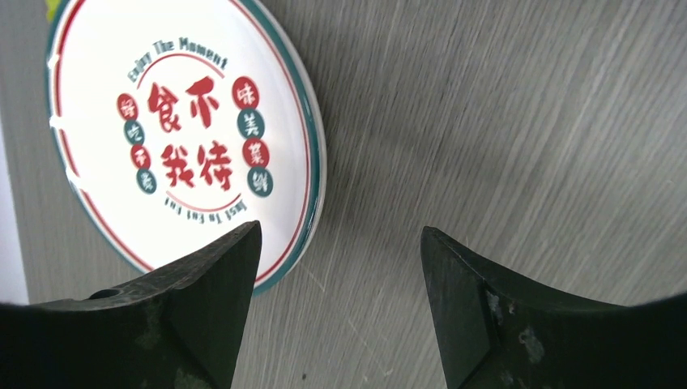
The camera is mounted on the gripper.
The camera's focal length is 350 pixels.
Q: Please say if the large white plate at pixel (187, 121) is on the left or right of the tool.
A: Pretty sure it's left.
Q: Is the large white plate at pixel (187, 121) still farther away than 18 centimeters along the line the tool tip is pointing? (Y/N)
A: N
